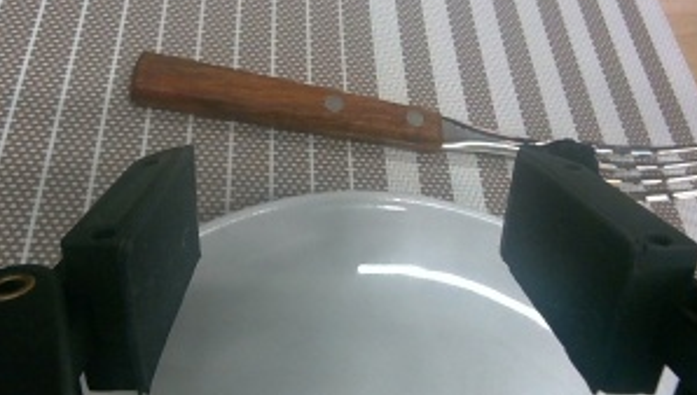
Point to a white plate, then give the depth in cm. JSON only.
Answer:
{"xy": [373, 344], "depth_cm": 14.1}

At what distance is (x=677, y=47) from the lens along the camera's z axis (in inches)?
9.46

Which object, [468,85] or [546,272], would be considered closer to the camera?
[546,272]

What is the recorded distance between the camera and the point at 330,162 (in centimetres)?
16.2

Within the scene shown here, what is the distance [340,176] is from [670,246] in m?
0.101

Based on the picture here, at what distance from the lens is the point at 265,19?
0.178 meters

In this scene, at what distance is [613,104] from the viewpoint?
21.2 cm

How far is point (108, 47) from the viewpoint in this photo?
0.156 m

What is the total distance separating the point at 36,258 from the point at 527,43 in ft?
0.638

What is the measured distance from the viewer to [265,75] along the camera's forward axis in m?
0.158

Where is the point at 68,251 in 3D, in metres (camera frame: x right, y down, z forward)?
(-0.037, 0.007, 0.064)

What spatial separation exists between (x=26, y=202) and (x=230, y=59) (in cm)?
7.7

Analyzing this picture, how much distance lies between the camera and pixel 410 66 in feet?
0.619

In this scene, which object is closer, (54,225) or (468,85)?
(54,225)

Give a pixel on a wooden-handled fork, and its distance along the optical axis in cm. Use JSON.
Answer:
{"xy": [314, 108], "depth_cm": 15.8}

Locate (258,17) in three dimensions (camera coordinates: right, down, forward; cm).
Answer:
(-3.3, -6.5, 17.8)

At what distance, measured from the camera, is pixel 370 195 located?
14.0 centimetres

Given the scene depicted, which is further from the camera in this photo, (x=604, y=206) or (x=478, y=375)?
(x=478, y=375)

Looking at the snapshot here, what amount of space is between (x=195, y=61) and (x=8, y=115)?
0.057 meters
